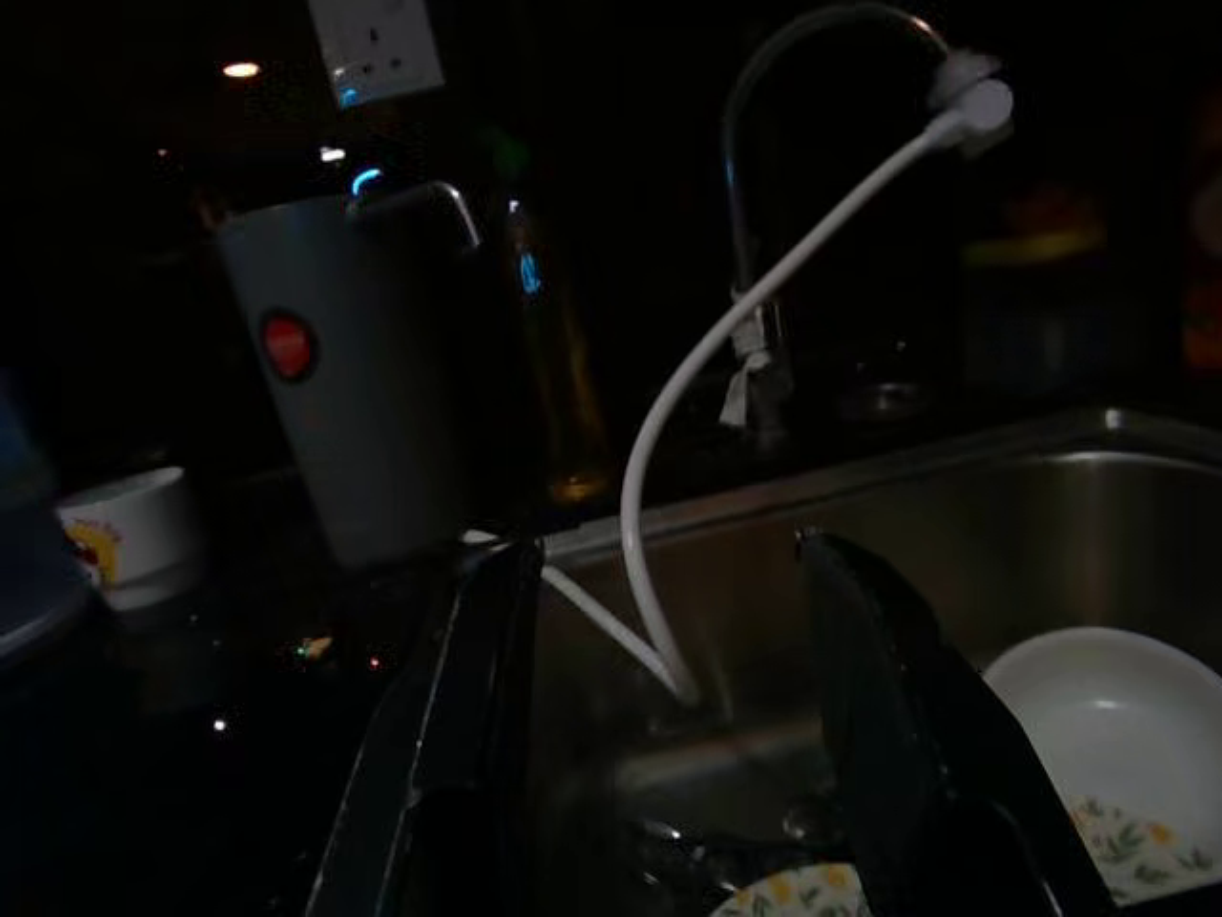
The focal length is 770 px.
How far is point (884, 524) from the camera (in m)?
0.564
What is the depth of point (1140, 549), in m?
0.526
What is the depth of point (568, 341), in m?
0.558
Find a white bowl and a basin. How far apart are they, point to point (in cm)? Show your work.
White bowl: pixel (1117, 711), depth ≈ 46.9 cm
Basin: pixel (1079, 516), depth ≈ 54.9 cm
Gap in the image plane ≈ 11.5 cm
Depth gap = 54.9 − 46.9 = 8.0 cm
Straight-line distance = √(gap in the image plane² + depth gap²) = √(11.5² + 8.0²) = 14.0 cm
